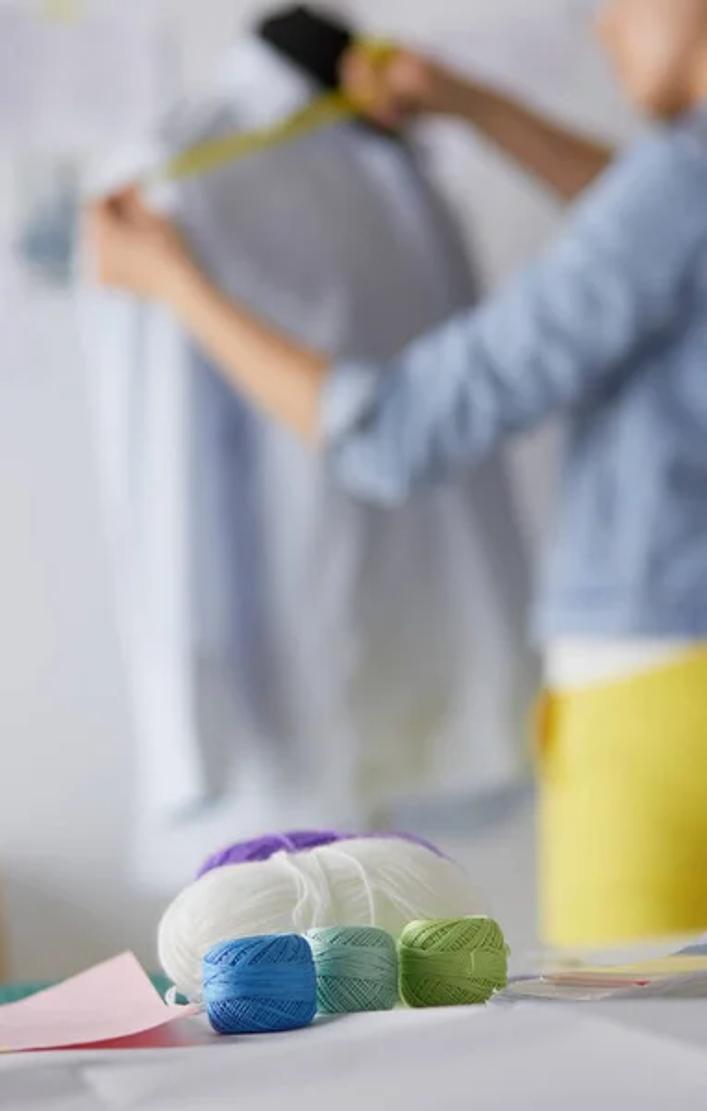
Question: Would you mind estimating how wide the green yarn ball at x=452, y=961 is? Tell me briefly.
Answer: Looks like 0.05 m.

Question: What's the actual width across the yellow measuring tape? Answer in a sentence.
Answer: It measures about 0.02 m.

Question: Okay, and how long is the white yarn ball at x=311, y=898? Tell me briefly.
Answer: Somewhere around 0.15 m.

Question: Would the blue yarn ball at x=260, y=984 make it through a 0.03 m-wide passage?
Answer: no

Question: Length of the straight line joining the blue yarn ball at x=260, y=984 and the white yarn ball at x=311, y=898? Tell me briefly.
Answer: Somewhere around 0.13 m.

